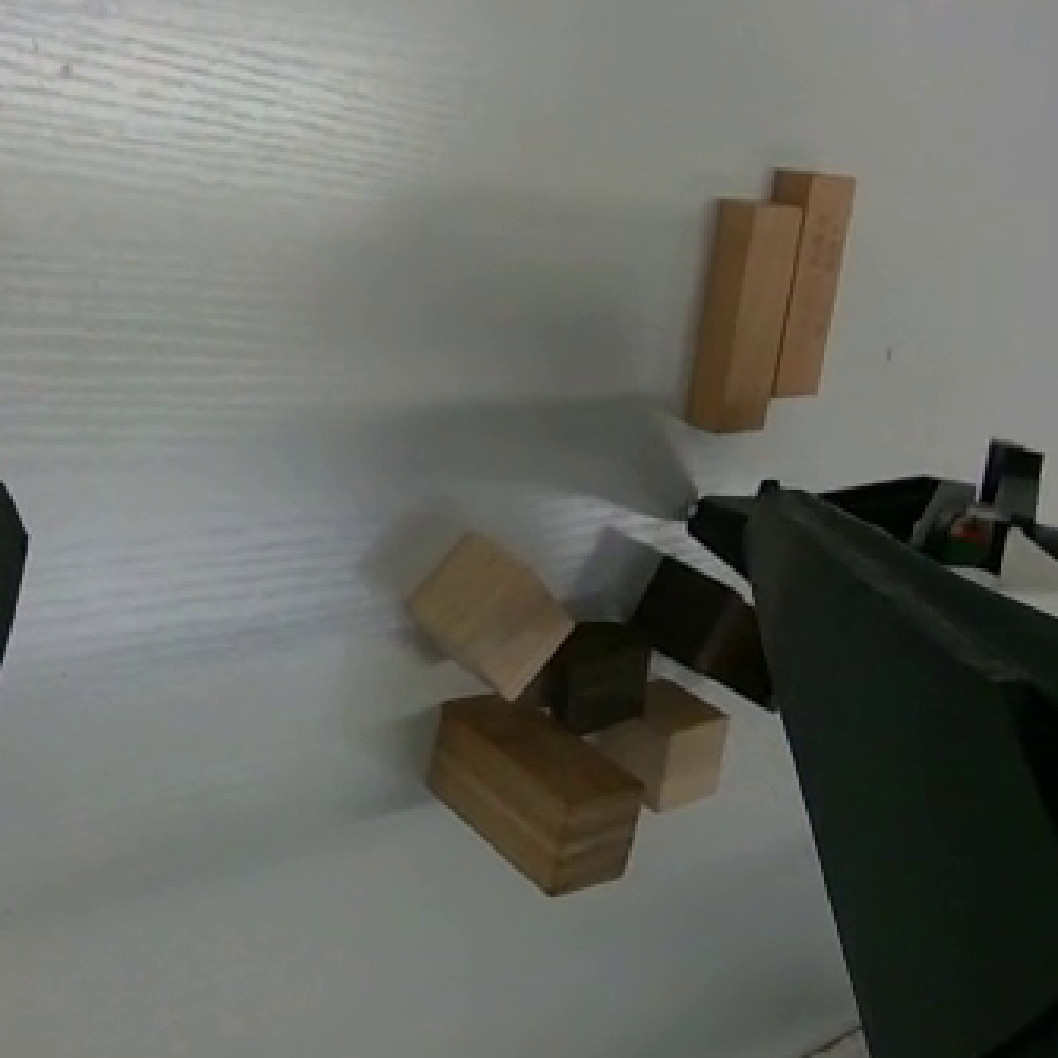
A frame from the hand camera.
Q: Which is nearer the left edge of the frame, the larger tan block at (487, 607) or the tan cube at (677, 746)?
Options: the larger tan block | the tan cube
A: the larger tan block
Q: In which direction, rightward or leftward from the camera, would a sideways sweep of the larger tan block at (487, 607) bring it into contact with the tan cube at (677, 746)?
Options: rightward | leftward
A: rightward
